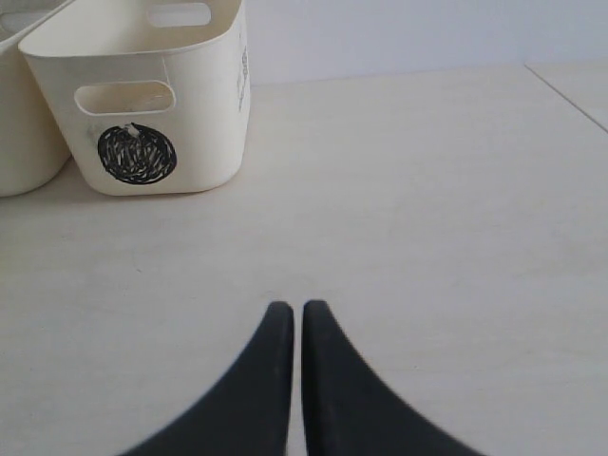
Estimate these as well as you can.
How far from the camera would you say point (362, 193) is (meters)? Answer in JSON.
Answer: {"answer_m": 0.443}
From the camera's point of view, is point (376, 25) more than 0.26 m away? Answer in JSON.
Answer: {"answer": true}
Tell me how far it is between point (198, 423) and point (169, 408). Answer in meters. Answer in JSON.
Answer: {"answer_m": 0.240}
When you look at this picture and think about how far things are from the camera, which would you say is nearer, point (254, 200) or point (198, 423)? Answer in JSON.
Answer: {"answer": "point (198, 423)"}
